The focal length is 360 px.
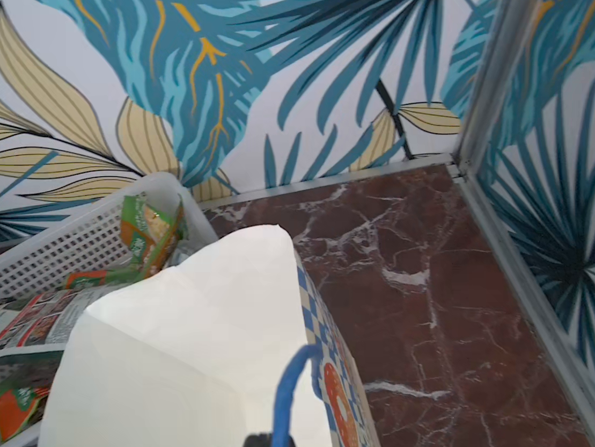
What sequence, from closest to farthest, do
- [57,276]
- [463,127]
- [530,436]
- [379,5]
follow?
[530,436] < [379,5] < [57,276] < [463,127]

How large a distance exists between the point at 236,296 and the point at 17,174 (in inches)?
21.32

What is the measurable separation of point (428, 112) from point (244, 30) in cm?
32.5

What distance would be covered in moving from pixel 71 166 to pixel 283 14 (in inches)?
15.95

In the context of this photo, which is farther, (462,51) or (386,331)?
(462,51)

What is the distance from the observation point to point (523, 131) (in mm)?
551

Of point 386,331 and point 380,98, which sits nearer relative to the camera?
point 386,331

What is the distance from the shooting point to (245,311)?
0.269m

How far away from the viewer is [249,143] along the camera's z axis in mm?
611

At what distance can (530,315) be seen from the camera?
503 millimetres

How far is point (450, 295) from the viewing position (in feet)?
1.691

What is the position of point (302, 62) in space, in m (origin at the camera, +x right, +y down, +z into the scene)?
(0.005, -0.213, 0.531)

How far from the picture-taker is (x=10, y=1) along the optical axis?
16.27 inches

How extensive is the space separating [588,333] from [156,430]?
0.526 m

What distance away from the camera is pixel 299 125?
0.603 m

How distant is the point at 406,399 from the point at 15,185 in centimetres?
68.4

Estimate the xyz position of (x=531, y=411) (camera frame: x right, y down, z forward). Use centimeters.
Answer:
(26.7, 20.2, 42.5)

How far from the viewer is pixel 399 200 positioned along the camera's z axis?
62.2 centimetres

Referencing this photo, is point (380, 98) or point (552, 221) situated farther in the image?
point (380, 98)

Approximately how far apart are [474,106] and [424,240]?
8.79 inches

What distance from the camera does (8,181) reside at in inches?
22.84

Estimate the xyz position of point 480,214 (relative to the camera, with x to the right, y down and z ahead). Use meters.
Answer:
(0.288, -0.011, 0.600)

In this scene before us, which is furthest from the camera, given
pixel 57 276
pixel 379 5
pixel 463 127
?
pixel 463 127
